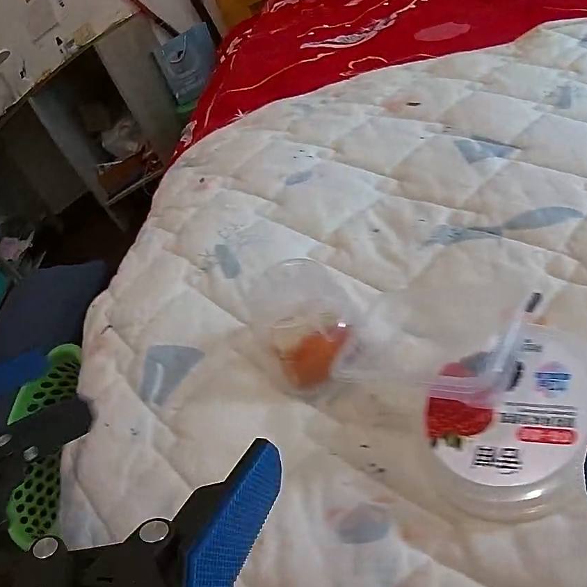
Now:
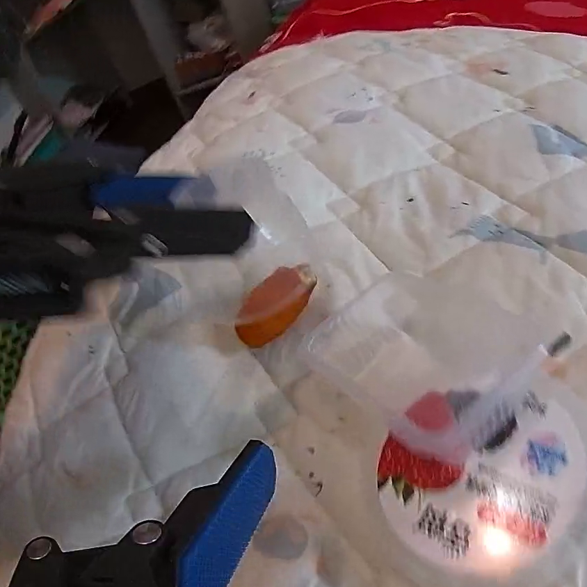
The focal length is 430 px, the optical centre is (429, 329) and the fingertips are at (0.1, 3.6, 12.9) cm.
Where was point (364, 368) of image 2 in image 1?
[386, 369]
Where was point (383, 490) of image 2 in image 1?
[437, 447]
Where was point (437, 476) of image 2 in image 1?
[476, 422]
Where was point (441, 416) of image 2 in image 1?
[463, 378]
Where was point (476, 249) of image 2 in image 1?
[444, 252]
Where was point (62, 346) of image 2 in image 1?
[103, 439]
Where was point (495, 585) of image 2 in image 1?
[552, 488]
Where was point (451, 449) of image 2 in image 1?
[480, 397]
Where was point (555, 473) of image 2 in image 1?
[565, 388]
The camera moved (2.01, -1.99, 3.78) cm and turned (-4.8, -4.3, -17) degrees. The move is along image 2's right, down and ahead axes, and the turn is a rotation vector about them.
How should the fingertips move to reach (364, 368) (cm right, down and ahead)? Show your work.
Match in image 1: (386, 369)
Lens distortion: small
With the camera's turn undone = (386, 369) rotated by (4.8, 4.3, 17) degrees = (414, 324)
Disparity in x = 414 - 364 = 50 px
Pixels from centre = 414 - 429 = -15 px
Depth = (focal length * move right - pixels from centre * move ahead) / disparity = (430 * 2.01 - (-15) * 3.78) / 50 = (864.3 - (-56.7)) / 50 = 921 / 50 = 18.4 cm
Right of the camera = (x - centre x) * depth / focal length = (364 - 429) * 18.4 / 430 = -2.8 cm
Down from the camera = (y - centre y) * depth / focal length = (368 - 329) * 18.4 / 430 = 1.7 cm
From the fingertips = (right, down, depth) - fingertips = (-2.8, 1.7, 18.4) - (0.1, 3.6, 12.9) = (-2.9, -1.9, 5.5) cm
Would closing now pinch that exact spot? no
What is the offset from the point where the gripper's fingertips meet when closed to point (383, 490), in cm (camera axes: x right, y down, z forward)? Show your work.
Match in image 1: (437, 447)
Lens distortion: small
With the camera's turn undone = (437, 447) rotated by (4.8, 4.3, 17) degrees = (439, 412)
Disparity in y = 412 - 490 = -78 px
Pixels from centre = 412 - 329 = 83 px
Depth = (focal length * move down - pixels from centre * move ahead) / disparity = (430 * (-1.99) - 83 * 3.78) / (-78) = (-855.7 - 313.74) / (-78) = -1169.44 / (-78) = 15.0 cm
Right of the camera: about -1.7 cm
Down from the camera: about 6.0 cm
From the fingertips = (right, down, depth) - fingertips = (-1.7, 6.0, 15.0) - (0.1, 3.6, 12.9) = (-1.8, 2.4, 2.1) cm
Would closing now pinch that exact spot? no
